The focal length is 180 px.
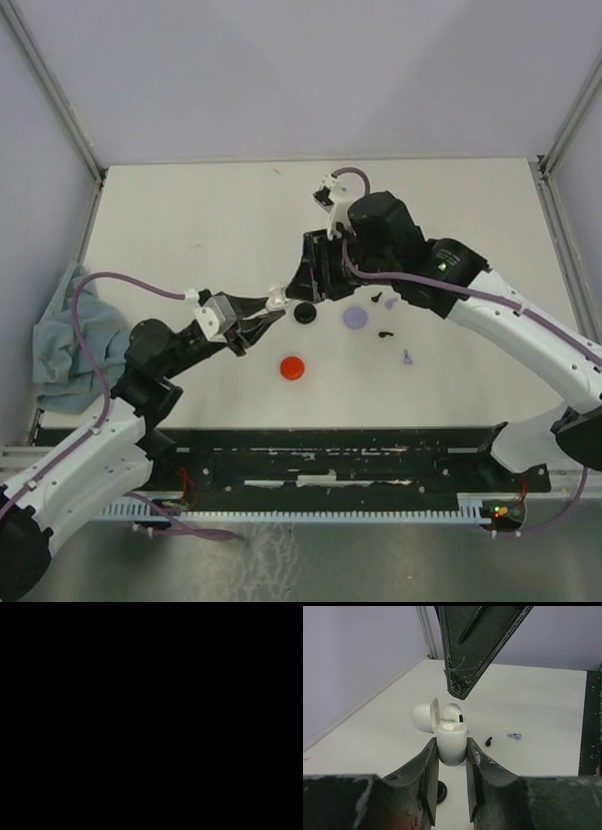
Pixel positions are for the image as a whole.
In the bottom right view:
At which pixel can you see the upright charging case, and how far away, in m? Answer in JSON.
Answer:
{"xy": [451, 741], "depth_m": 0.114}

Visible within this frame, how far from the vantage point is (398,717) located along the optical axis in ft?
1.955

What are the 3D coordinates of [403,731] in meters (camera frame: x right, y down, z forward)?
(-0.154, 0.041, 0.543)

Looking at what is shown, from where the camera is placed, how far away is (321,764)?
1.629 ft

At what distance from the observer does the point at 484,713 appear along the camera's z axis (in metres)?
0.539

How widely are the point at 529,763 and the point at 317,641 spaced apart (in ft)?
2.178

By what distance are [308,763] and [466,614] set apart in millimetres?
612

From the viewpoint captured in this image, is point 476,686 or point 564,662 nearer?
point 476,686

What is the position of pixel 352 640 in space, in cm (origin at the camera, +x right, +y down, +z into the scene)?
(-34.9, -26.1, 61.1)

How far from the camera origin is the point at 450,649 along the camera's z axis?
114mm

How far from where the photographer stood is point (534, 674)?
651mm

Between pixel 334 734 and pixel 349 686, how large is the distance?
17.1 cm

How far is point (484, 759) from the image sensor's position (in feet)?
0.320

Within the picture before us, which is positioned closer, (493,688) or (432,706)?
(432,706)

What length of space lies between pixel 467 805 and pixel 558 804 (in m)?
0.352

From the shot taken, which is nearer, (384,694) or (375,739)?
(375,739)

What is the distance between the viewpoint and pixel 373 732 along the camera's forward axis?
0.559 metres

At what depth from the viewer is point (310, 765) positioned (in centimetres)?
50.0
